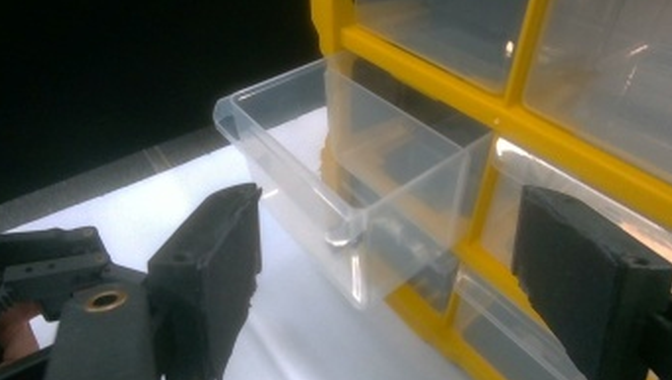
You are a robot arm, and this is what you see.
[request] What's the distance from my viewpoint to the spot at pixel (83, 144)? Measure in mm.
[reply] About 1345mm from the camera.
[request] Is the spot at pixel (48, 8) less than 2000mm out from the lens? True or false?
[reply] True
[request] Is the spot at pixel (466, 211) further away from the camera than the spot at pixel (121, 197)? True or false?
[reply] False
[request] distance from camera to the spot at pixel (221, 343)? Measure in mm.
[reply] 76mm from the camera.
[request] Tell me how far into the scene the spot at pixel (101, 256) sits, measured from the camera. Measure in mm.
[reply] That's 248mm.
